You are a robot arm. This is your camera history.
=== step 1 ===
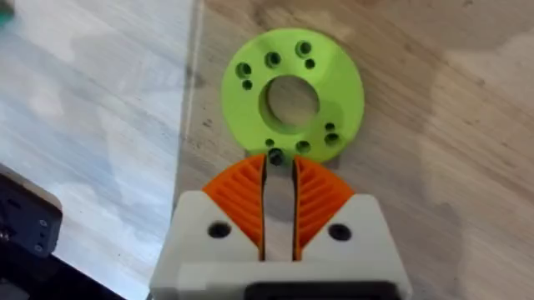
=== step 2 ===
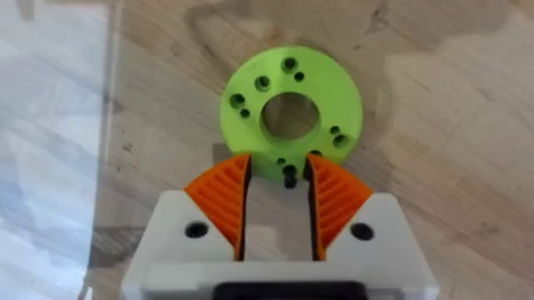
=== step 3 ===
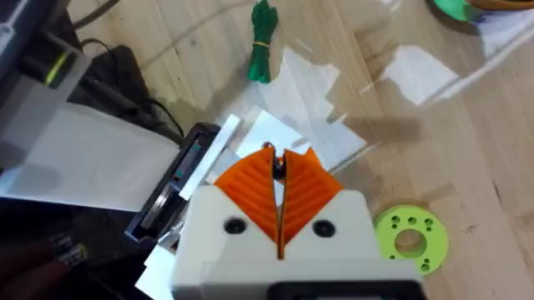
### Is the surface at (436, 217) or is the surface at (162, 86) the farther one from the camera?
The surface at (162, 86).

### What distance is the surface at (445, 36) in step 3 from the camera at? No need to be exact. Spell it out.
Thirty-eight centimetres.

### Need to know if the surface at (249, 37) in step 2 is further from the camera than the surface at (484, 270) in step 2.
No.

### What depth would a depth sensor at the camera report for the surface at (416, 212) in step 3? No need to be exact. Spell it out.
Thirty-seven centimetres.

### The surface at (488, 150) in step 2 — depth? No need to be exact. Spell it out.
Twenty-one centimetres.

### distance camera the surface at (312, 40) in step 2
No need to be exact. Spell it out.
Nineteen centimetres.

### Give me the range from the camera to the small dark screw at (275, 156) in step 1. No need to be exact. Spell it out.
Twenty centimetres.

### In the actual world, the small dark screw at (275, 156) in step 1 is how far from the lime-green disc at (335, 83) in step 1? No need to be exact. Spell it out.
Six centimetres.

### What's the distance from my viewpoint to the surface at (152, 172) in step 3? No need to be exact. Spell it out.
Twenty-two centimetres.

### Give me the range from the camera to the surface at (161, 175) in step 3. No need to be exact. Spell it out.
Twenty-two centimetres.

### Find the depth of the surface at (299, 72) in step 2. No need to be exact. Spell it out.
Nineteen centimetres.

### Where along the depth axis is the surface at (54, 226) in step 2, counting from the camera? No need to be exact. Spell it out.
Twenty-six centimetres.

